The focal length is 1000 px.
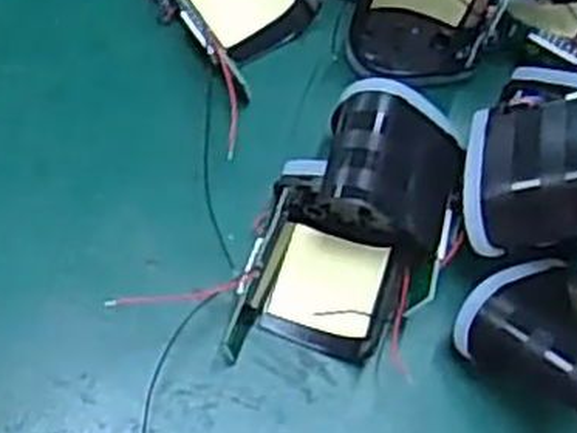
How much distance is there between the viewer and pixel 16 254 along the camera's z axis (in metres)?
0.248

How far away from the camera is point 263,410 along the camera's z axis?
0.240 m

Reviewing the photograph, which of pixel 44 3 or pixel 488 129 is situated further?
pixel 44 3

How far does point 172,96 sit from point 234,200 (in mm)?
36

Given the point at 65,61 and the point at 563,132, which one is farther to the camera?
the point at 65,61

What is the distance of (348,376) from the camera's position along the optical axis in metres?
0.246

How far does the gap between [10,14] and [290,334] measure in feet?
0.393

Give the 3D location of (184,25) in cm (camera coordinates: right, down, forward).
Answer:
(-2.9, -5.4, 27.8)

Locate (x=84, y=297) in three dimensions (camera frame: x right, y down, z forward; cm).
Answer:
(-5.0, 2.0, 24.4)

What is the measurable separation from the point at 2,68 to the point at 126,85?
3.4 cm

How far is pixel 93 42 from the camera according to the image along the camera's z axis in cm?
27.7

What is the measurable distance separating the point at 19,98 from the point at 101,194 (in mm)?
36

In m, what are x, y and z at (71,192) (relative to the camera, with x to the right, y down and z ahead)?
(-0.057, -0.006, 0.258)

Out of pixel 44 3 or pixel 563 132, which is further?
pixel 44 3

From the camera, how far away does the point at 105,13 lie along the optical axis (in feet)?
0.919

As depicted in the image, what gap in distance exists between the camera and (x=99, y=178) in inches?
10.29

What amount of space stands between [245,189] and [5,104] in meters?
0.070

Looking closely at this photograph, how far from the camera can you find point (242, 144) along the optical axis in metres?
0.266

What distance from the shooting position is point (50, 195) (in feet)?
0.844

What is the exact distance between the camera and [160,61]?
0.278 meters

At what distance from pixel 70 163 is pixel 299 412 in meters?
0.088
